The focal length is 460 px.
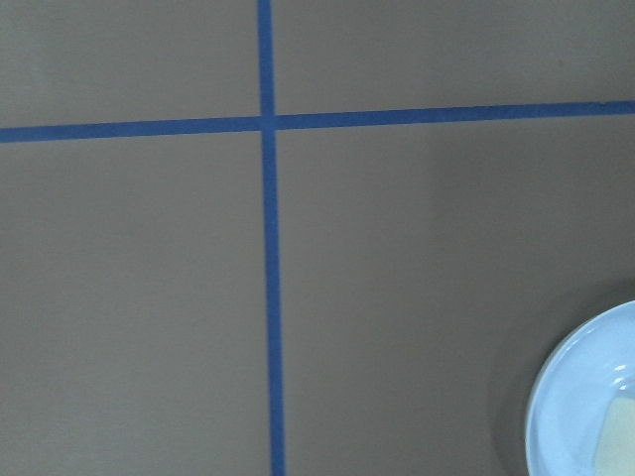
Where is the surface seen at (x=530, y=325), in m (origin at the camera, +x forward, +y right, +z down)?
(0.309, 0.142, 0.057)

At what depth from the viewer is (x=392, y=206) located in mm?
304

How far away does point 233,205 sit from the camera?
0.980 ft

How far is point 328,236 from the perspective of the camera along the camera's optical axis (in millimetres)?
302

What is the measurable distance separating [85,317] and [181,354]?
0.07 meters

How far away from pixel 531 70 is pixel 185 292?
0.27m

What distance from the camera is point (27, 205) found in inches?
11.53

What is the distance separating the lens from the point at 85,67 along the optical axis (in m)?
0.29

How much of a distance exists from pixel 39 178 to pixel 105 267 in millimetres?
71

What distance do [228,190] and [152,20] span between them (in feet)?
0.39

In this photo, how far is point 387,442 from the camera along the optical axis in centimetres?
30.3

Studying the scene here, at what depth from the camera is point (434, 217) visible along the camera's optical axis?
306 mm

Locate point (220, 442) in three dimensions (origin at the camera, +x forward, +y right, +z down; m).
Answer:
(0.298, -0.063, 0.130)

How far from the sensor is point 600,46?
311 mm

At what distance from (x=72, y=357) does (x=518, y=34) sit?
0.36 meters

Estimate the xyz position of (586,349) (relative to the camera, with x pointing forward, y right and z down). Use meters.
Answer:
(0.309, 0.180, 0.073)

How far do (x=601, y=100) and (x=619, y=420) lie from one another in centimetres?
21.7

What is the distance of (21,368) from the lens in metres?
0.29
